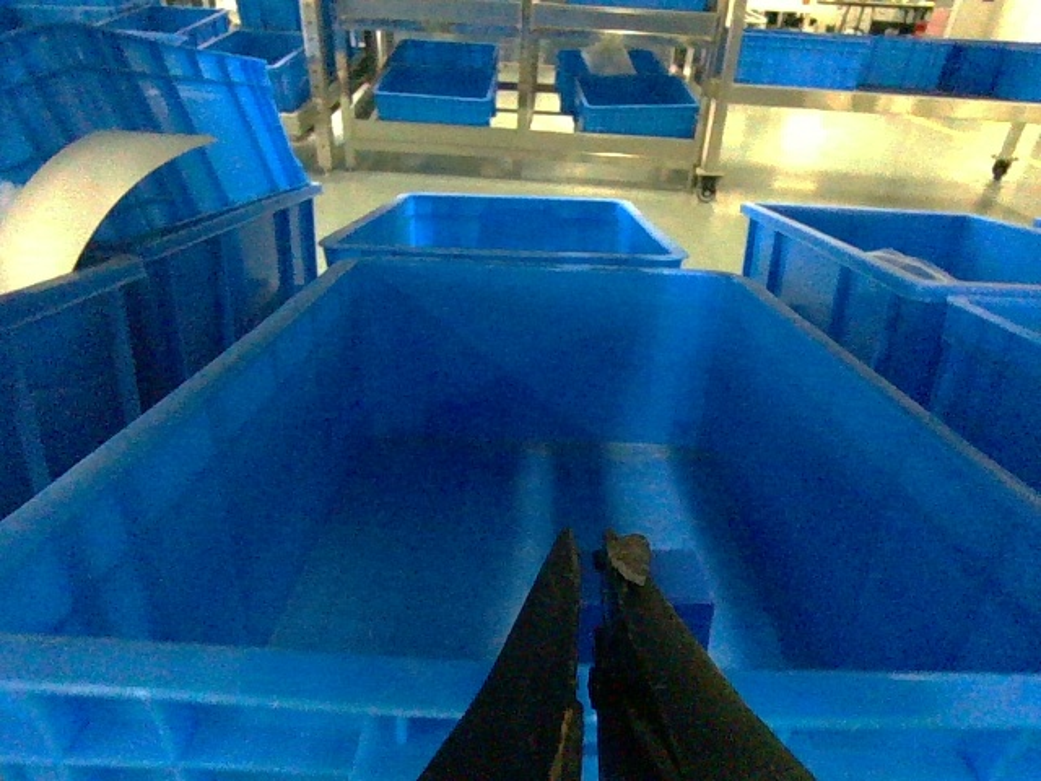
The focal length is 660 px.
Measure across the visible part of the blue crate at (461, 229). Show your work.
Real size ≈ 32.5 cm
Edge pixels: (344, 229), (658, 230)
Size in pixels = √((658 − 344)² + (230 − 229)²) = 314 px
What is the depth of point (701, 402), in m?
0.544
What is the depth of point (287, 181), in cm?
82.0
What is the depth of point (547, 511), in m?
0.481
